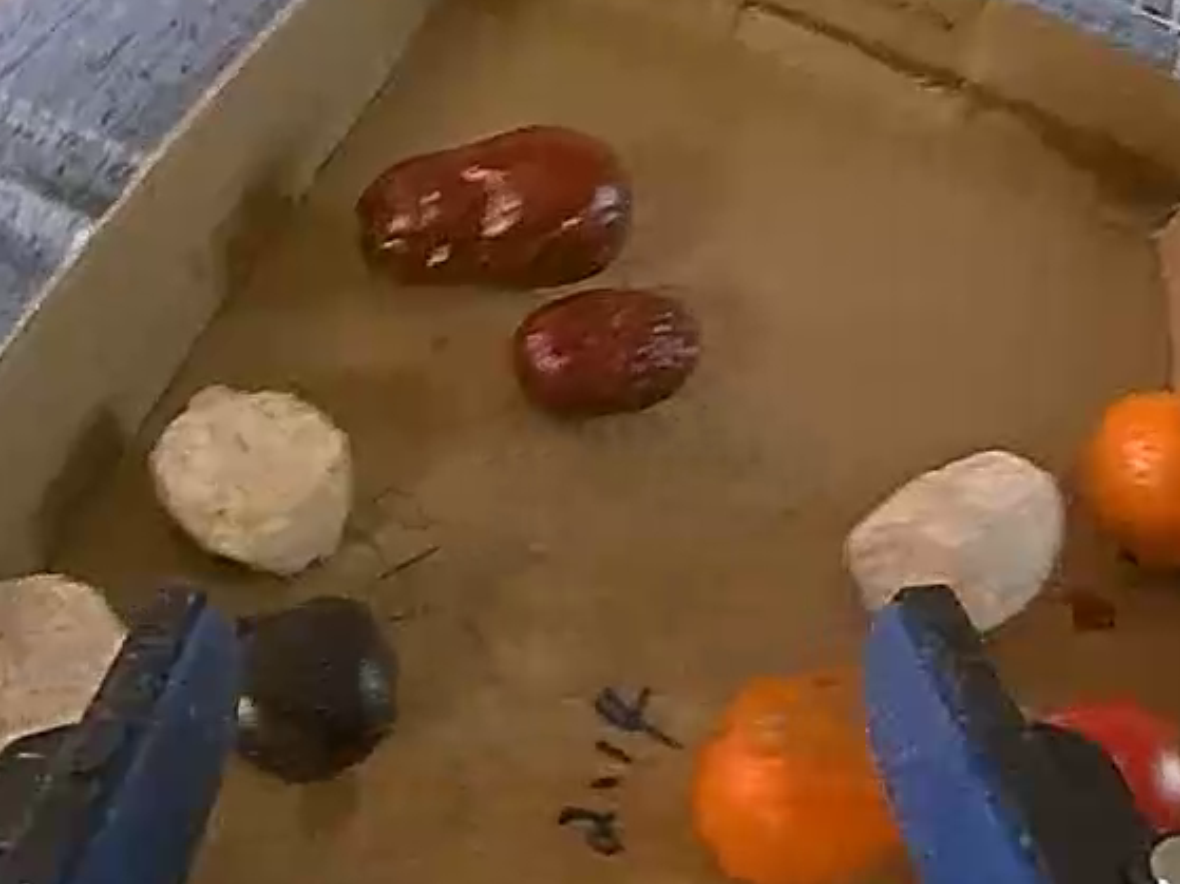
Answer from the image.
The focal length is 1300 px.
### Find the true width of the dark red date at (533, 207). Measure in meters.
The physical width of the dark red date at (533, 207) comes out to 0.026 m.

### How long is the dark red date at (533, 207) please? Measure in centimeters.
The actual length of the dark red date at (533, 207) is close to 4.8 cm.

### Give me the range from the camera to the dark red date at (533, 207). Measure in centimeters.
The distance between the lens and the dark red date at (533, 207) is 22.2 cm.

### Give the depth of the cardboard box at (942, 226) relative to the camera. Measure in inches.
The range from the camera to the cardboard box at (942, 226) is 11.2 in.

